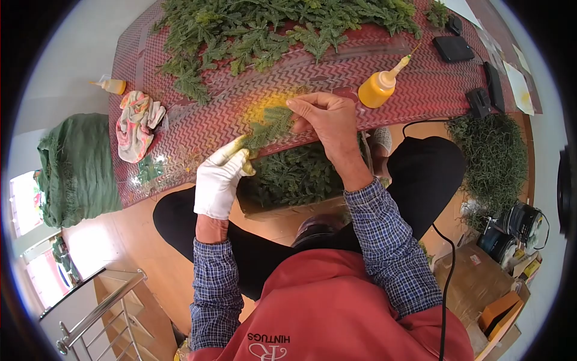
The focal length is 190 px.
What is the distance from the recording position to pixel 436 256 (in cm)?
79.3

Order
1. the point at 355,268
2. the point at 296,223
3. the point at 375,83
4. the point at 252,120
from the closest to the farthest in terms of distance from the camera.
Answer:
the point at 375,83
the point at 355,268
the point at 252,120
the point at 296,223

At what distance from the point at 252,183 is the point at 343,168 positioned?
399mm

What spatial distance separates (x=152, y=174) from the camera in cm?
42.9

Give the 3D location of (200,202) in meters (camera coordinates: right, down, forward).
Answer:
(-0.139, 0.017, 0.257)

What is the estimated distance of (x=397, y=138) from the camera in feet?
2.139

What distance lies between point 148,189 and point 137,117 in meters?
0.219

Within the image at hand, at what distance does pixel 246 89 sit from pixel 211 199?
25.0 centimetres

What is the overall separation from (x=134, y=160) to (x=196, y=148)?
0.284 m

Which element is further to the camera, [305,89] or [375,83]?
[305,89]

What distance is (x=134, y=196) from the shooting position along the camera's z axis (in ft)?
1.533

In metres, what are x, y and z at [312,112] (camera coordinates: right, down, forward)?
(0.030, -0.105, 0.231)

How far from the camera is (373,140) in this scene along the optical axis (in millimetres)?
660

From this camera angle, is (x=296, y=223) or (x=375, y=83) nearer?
(x=375, y=83)

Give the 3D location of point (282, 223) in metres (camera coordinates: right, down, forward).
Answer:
(-0.038, 0.146, 0.832)

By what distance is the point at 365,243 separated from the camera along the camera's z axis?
293 mm

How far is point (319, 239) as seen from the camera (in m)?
0.530

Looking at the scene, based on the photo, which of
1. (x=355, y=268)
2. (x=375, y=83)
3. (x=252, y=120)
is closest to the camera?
(x=375, y=83)

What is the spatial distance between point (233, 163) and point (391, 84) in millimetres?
274

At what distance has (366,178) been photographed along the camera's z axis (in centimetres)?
24.1

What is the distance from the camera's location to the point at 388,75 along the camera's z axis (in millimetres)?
204

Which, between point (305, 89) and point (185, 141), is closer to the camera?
point (305, 89)

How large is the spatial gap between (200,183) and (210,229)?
0.074 m
